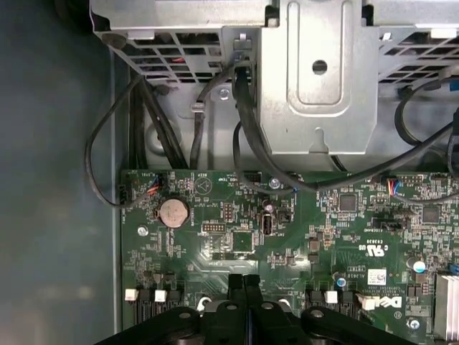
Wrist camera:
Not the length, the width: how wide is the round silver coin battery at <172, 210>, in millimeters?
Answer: About 21 mm.
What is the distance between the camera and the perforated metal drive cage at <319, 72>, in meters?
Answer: About 0.117 m.
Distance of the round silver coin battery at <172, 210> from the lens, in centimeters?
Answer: About 19.9 cm.
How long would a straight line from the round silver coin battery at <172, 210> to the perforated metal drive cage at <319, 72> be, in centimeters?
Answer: About 13.0 cm.
